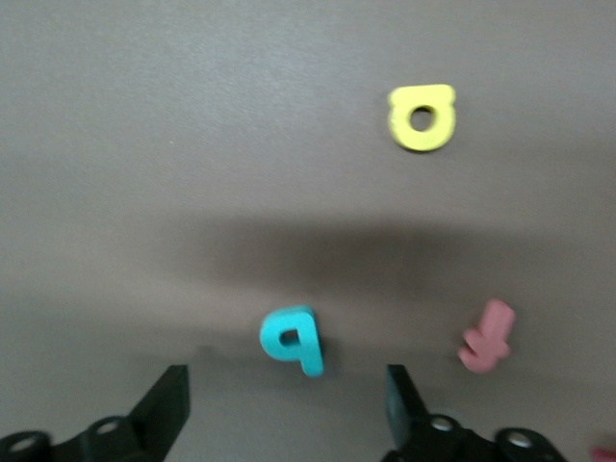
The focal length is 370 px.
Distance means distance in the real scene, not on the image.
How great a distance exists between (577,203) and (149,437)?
187mm

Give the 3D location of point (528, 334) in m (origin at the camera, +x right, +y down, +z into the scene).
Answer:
(0.100, 0.046, 0.171)

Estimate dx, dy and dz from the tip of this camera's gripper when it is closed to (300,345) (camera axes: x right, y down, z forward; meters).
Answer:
(0.006, -0.013, 0.002)

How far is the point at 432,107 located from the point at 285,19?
0.221 feet

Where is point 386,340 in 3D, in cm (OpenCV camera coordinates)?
(3.5, 4.9, 17.2)

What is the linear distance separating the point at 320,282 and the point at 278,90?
3.28 inches

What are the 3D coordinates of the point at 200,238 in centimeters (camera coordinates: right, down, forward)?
(-4.9, 0.1, 16.4)

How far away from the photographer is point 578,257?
16.3 cm

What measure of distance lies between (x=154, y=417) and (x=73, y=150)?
0.114 metres

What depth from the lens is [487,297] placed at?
0.549 feet

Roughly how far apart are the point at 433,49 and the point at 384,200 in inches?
2.47

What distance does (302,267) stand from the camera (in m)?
0.166

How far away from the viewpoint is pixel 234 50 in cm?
14.9

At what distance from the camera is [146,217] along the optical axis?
0.533 ft

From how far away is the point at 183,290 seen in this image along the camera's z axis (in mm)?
169

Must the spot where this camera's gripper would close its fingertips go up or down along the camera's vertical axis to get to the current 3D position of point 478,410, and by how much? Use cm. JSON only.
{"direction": "down", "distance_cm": 2.3}

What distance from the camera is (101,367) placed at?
177 mm

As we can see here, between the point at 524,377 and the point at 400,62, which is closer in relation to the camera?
the point at 400,62

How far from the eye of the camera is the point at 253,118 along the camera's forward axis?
154 mm

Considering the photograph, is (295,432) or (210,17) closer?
(210,17)

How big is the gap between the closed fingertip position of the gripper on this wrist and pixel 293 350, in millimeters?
11

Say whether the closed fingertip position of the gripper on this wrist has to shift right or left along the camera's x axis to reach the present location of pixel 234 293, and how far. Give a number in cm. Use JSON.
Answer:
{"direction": "left", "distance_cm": 2.4}

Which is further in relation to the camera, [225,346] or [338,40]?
[225,346]

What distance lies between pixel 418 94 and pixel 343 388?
135 millimetres

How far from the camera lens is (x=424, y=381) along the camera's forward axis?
17.6 centimetres
